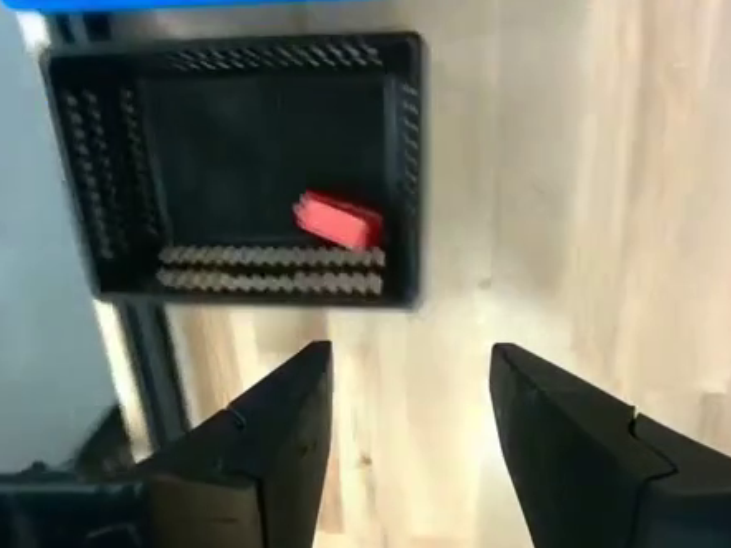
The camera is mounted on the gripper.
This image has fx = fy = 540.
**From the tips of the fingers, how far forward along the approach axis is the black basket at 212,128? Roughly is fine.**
about 18 centimeters

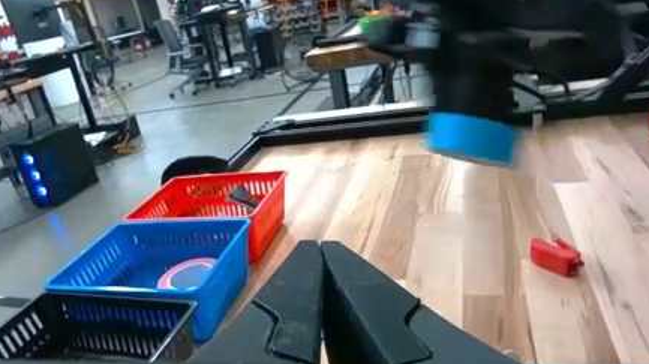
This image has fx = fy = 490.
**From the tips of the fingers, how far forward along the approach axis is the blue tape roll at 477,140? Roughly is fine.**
about 23 centimeters

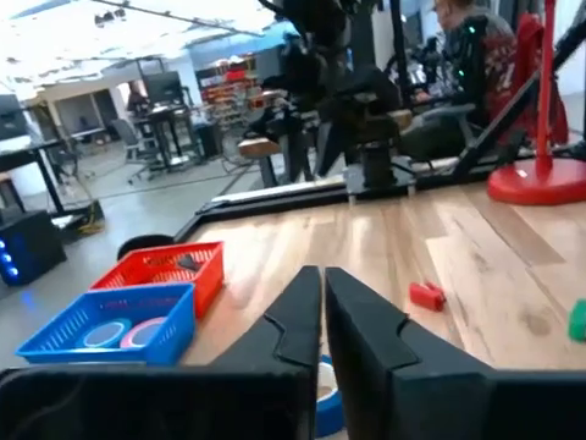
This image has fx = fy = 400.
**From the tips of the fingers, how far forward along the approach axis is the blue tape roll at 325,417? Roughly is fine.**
about 13 centimeters

